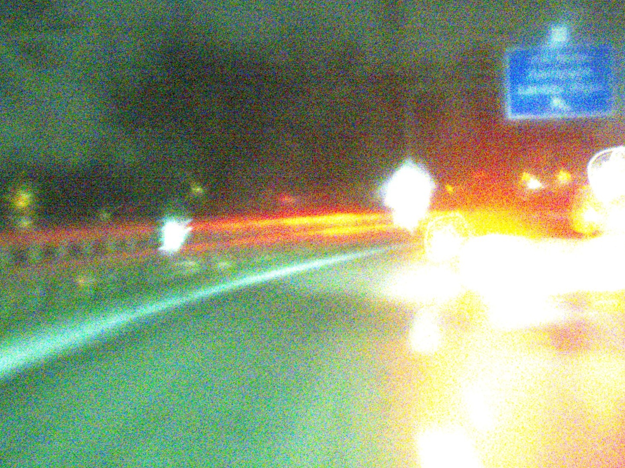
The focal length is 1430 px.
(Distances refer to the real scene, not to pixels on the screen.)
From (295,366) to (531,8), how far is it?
161ft

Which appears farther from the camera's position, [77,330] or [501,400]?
[77,330]

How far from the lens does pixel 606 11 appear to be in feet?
196

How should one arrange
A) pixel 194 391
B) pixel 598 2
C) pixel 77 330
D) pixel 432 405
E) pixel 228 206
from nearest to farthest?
pixel 432 405 → pixel 194 391 → pixel 77 330 → pixel 228 206 → pixel 598 2

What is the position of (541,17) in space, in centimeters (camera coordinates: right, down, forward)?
(967, -909, 6026)

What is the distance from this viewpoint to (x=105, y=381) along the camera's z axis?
12187 mm

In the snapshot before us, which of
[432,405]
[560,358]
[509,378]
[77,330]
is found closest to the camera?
[432,405]

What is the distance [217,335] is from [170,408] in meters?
5.33

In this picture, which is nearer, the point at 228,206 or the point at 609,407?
the point at 609,407

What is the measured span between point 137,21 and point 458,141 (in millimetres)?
24354

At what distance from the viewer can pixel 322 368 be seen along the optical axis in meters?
13.2

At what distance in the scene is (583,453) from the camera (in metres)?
8.89

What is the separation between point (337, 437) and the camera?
937 cm

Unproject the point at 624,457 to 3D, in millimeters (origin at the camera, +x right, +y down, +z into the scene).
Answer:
(1936, 1381, 8861)

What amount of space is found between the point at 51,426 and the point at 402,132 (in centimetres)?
5259

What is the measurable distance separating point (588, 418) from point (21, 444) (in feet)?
13.7

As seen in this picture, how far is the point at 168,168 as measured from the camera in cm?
4011

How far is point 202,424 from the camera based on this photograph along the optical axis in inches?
391

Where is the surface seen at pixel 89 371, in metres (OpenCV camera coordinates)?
(-1.98, 1.22, 12.76)

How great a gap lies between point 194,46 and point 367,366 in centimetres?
2709

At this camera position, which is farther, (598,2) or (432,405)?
(598,2)

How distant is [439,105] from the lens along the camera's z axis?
201 feet

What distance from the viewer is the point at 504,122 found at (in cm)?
6089
